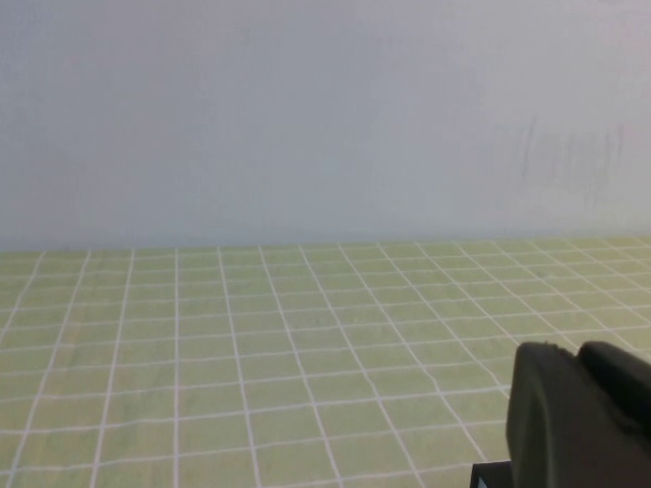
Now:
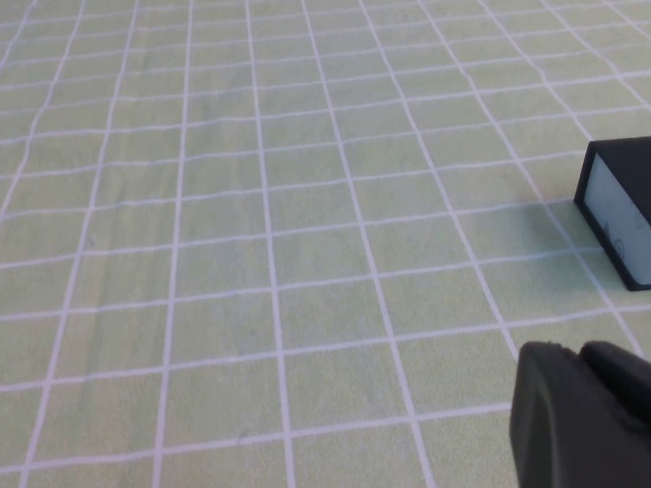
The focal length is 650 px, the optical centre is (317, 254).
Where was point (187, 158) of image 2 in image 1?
[101, 463]
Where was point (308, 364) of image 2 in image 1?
out of view
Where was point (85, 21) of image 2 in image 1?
[21, 313]
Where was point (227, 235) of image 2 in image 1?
out of view
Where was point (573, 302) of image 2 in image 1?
out of view
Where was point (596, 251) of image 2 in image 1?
out of view
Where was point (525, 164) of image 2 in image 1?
[422, 476]
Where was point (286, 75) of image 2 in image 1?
[207, 374]
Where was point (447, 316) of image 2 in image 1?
out of view
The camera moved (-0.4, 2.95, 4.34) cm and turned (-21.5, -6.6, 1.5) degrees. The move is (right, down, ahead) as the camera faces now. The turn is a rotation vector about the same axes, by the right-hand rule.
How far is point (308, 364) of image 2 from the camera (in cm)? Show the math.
Match in image 1: out of view, so can't triangulate
Depth by eye ≈ 27.4 cm
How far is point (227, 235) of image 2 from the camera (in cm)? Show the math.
Match in image 1: out of view, so can't triangulate
Depth by eye ≈ 33.6 cm
